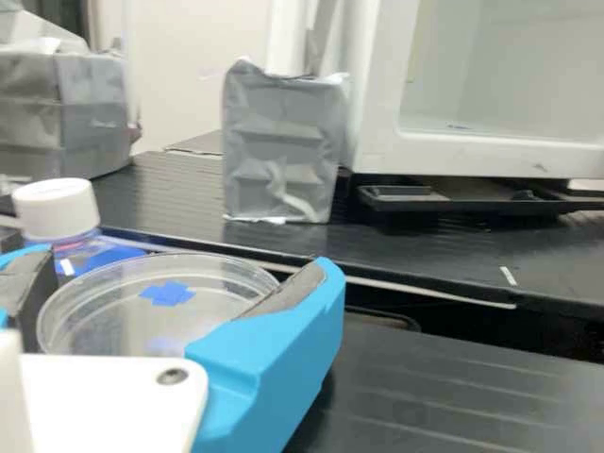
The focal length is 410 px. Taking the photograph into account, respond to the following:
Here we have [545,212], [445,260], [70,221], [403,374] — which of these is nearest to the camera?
[403,374]

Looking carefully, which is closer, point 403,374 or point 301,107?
point 403,374

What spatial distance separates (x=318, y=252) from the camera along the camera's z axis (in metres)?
0.290

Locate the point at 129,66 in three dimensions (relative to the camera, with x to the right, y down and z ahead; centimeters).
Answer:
(-14.4, -13.2, 34.1)

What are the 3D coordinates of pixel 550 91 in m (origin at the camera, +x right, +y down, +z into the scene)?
(0.299, -0.165, 0.508)

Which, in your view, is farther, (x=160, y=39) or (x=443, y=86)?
(x=160, y=39)

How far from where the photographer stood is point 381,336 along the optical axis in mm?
191

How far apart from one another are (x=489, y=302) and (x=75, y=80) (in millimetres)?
373

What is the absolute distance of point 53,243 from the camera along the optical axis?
23.9 centimetres

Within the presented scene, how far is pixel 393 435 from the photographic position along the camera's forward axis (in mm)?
140

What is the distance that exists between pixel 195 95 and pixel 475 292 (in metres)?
1.026

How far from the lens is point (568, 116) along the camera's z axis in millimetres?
484

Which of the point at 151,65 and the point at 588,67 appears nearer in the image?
the point at 588,67

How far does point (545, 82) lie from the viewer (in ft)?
1.685

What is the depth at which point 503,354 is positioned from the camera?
18.6cm

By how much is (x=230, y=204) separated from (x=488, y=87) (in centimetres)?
45.8

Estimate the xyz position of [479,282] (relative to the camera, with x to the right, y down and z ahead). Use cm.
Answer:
(11.0, 3.6, 26.1)

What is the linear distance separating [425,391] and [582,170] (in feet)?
1.239

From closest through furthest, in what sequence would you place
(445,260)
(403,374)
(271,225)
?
(403,374)
(445,260)
(271,225)

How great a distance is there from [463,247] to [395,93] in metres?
0.132

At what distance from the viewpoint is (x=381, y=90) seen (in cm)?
32.4

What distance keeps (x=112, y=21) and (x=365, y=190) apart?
1.093 m

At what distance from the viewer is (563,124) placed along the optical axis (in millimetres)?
490
